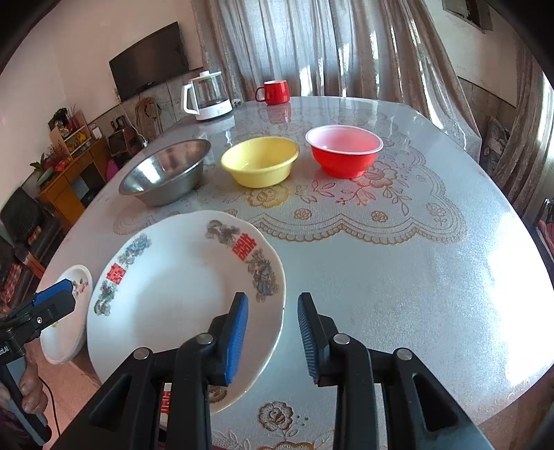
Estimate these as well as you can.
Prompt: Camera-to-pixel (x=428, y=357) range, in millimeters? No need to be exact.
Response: 123

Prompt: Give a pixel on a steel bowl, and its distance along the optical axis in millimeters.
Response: (x=166, y=173), 350 millimeters

